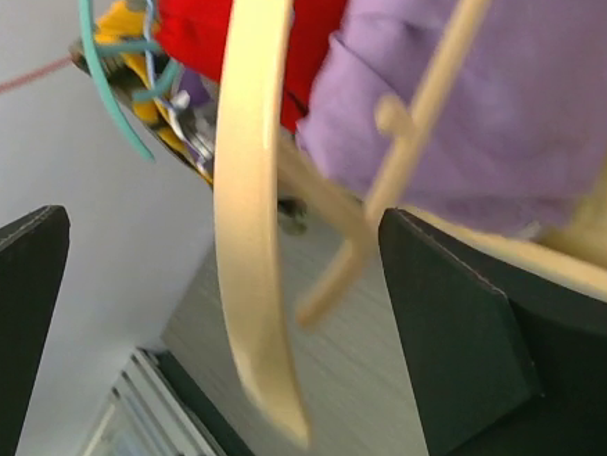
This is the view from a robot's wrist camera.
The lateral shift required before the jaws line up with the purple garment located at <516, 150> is 6.9 inches right.
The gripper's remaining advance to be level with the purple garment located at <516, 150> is 5.1 inches.
